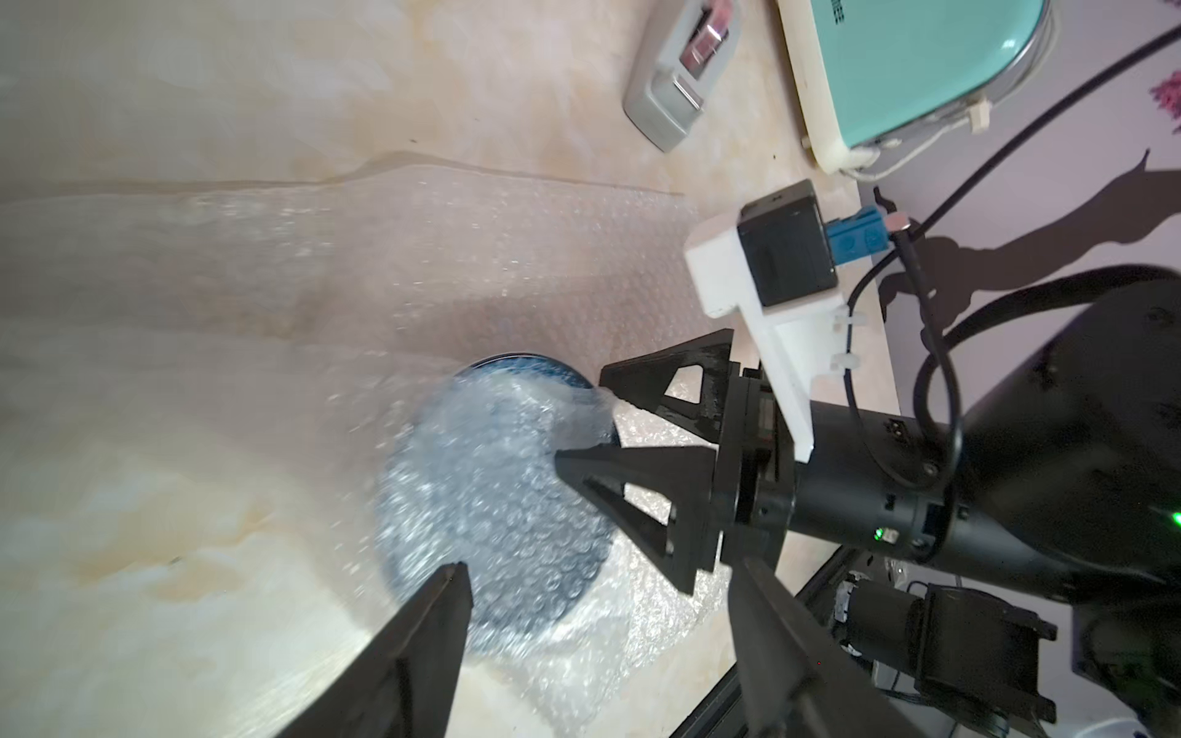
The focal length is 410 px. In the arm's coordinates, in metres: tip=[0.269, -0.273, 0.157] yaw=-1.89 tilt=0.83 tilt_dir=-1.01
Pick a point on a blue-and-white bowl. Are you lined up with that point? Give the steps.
Blue-and-white bowl: pixel (498, 511)
Going straight down, the gripper lands at: (469, 516)
Error right in the picture ≈ 0.012 m
Error up in the picture ≈ 0.000 m
Picture right, in the arm's axes = (cos(yaw), sin(yaw)) = (cos(-1.89), sin(-1.89)) = (-0.314, -0.949)
Picture up, in the arm's axes = (-sin(yaw), cos(yaw)) = (0.949, -0.314)
Move = error right · picture right + error up · picture up = 0.012 · (-0.314, -0.949) + 0.000 · (0.949, -0.314) = (-0.004, -0.011) m
Target = tip + move = (0.269, -0.273) + (-0.004, -0.011) = (0.265, -0.284) m
Length of the move = √((-0.004)² + (-0.011)²) = 0.012 m
Lined up (within 0.02 m)? 0.012 < 0.02, so yes
